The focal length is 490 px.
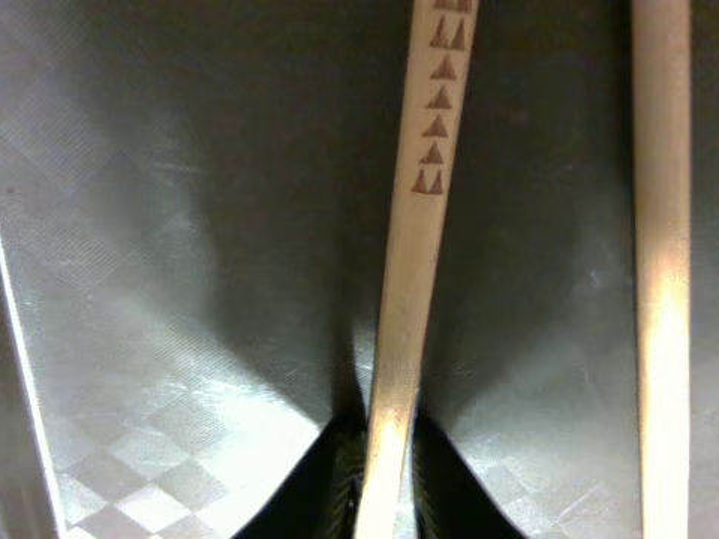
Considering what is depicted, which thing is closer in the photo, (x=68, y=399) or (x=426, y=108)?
(x=426, y=108)

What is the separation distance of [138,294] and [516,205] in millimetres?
61

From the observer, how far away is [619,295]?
7.7 cm

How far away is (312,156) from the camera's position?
0.225 ft

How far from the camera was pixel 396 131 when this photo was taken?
66 millimetres

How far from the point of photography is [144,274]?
0.079 meters

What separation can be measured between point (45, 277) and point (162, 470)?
0.045 metres

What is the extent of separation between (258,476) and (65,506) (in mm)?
43

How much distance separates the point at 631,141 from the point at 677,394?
0.156ft

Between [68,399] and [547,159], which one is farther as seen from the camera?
[68,399]

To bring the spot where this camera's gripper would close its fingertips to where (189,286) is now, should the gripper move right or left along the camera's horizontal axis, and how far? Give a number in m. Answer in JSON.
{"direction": "left", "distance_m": 0.031}

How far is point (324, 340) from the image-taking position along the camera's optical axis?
83 millimetres

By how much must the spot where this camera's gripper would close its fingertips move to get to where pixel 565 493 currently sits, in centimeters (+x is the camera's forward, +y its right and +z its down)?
(0.3, 3.9, 1.3)

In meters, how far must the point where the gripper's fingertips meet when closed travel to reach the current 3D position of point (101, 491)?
0.060

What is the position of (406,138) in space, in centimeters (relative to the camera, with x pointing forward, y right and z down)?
(6.6, 0.7, -1.8)

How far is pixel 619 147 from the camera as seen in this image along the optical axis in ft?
0.215

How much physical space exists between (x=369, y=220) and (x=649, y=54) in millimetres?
43

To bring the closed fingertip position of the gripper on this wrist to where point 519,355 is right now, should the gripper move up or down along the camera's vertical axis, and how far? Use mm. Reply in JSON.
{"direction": "up", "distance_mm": 19}

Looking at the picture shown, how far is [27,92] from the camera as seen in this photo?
0.219 ft

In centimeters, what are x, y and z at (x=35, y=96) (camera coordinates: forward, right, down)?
(6.7, -4.3, -2.3)

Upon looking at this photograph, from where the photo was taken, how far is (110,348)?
3.38 inches

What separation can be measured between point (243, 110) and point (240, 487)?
7.6 centimetres

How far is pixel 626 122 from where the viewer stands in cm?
6.4

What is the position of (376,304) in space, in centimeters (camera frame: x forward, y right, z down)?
(7.9, 0.3, 0.6)

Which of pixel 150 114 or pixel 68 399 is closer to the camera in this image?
pixel 150 114
